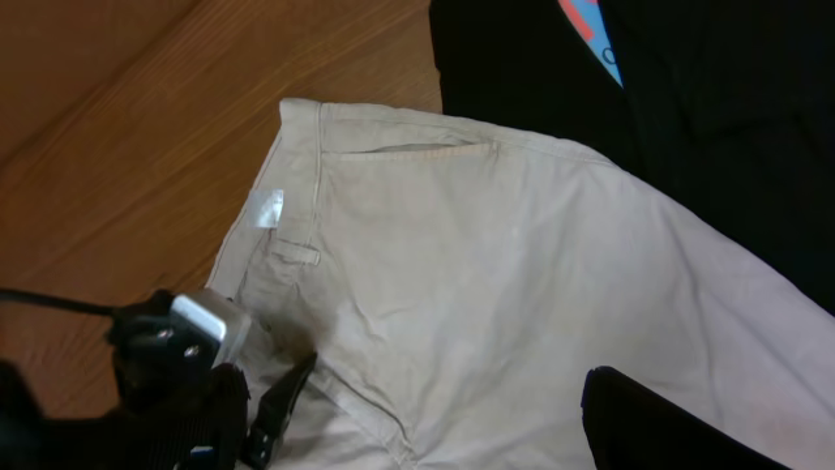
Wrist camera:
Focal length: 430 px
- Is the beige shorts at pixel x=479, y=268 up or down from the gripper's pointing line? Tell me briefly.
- You'd move down.
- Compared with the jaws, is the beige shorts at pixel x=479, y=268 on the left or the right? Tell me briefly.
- Right, that's it.
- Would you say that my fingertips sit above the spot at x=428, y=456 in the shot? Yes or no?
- Yes.
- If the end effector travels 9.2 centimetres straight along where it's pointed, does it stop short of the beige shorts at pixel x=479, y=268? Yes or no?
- Yes.
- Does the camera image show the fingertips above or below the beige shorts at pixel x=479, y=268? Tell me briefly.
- The fingertips appear below the beige shorts at pixel x=479, y=268 in the camera image.
